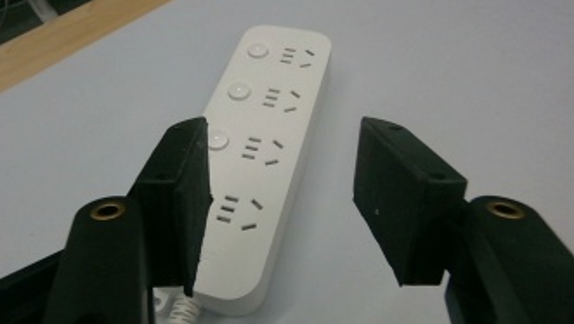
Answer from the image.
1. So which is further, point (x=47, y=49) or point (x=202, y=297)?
Point (x=47, y=49)
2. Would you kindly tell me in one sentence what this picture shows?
The picture shows a gripper's two dark jaws in front of a white power strip lying on a pale surface.
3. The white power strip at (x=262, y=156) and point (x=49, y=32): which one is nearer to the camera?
The white power strip at (x=262, y=156)
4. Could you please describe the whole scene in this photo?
A white power strip with a row of four sockets and round buttons lies on a pale, plain surface, with part of its white cord visible at the lower end. The two dark jaws of a gripper reach in from the left and right sides of the view. In the top left corner, a light wood-coloured strip runs along the edge of the surface, with a darker area beyond it.
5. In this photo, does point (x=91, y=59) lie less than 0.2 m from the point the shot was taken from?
No
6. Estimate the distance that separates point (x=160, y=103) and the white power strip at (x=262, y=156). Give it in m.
0.115 m
